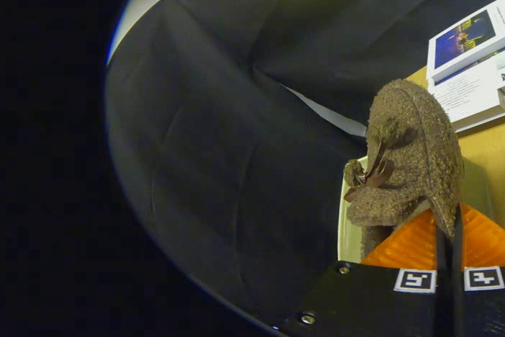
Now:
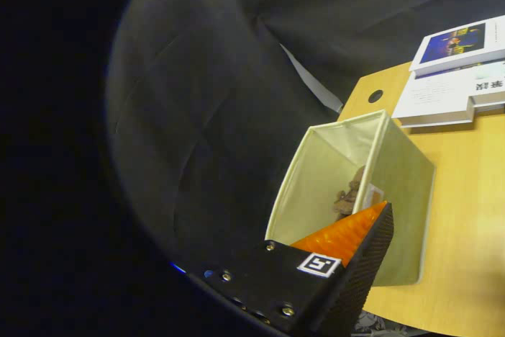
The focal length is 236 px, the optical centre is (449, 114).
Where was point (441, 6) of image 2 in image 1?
[433, 6]
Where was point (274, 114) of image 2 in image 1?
[304, 154]
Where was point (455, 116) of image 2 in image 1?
[490, 112]
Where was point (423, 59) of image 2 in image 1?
[437, 63]
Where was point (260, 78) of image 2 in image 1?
[277, 122]
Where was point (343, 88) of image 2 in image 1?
[364, 113]
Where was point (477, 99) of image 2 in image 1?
out of view
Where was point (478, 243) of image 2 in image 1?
out of view
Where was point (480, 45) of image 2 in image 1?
[491, 33]
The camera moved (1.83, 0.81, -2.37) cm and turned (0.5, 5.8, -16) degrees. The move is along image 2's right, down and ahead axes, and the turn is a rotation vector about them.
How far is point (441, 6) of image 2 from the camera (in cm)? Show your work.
Match in image 1: (433, 6)
Lens distortion: too large to triangulate
Depth by eye ≈ 67.5 cm
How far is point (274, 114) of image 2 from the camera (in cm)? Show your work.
Match in image 1: (304, 154)
Lens distortion: too large to triangulate
Depth by eye ≈ 78.0 cm
